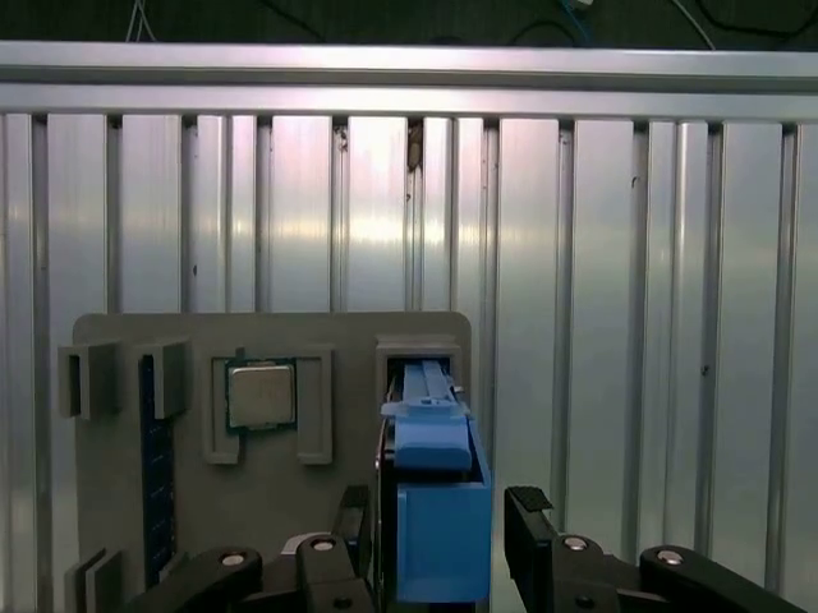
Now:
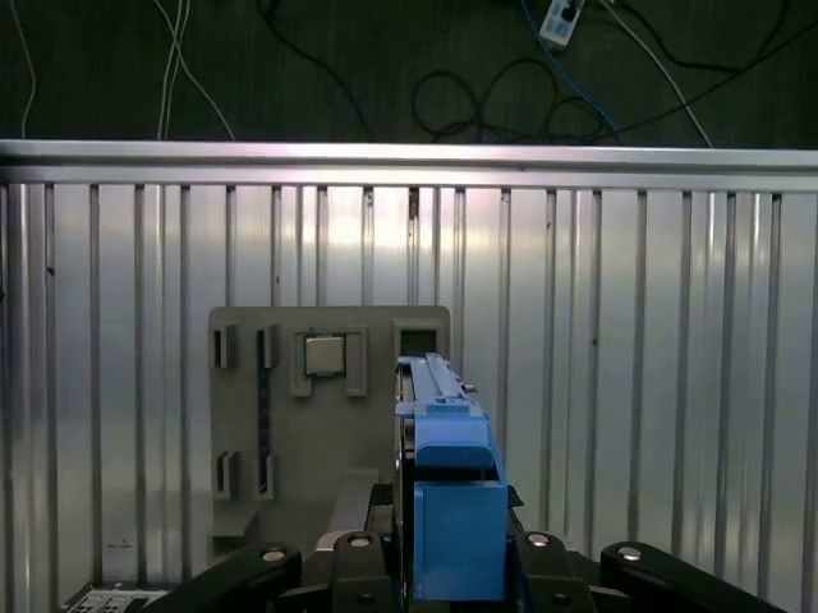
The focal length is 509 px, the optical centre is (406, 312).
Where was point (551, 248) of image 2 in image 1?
[640, 220]
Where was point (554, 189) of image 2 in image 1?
[645, 121]
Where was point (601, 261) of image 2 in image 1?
[721, 241]
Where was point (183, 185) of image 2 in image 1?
[35, 114]
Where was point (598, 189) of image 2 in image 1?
[718, 122]
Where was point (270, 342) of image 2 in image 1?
[164, 375]
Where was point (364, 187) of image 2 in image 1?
[334, 117]
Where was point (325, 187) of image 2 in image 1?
[269, 117]
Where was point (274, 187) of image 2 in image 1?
[185, 117]
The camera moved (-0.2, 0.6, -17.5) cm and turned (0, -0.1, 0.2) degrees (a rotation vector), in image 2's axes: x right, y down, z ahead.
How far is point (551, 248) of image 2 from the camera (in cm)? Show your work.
Match in image 1: (640, 220)
Lens distortion: small
With the camera's turn undone = (640, 220) rotated by (0, 0.1, -0.2) degrees = (641, 219)
Shift in x = 641 - 551 = 90 px
Pixels from centre = 641 - 406 = 235 px
Depth = (focal length * move right - pixels from centre * move ahead) / shift = (509 * (-0.2) - 235 * (-17.5)) / 90 = (-101.8 - (-4112.5)) / 90 = 4010.7 / 90 = 44.6 cm
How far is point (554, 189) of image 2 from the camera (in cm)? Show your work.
Match in image 1: (645, 121)
Lens distortion: small
With the camera's turn undone = (645, 121) rotated by (0, 0.1, -0.2) degrees = (645, 120)
Shift in x = 645 - 554 = 91 px
Pixels from centre = 645 - 406 = 239 px
Depth = (focal length * move right - pixels from centre * move ahead) / shift = (509 * (-0.2) - 239 * (-17.5)) / 91 = (-101.8 - (-4182.5)) / 91 = 4080.7 / 91 = 44.8 cm
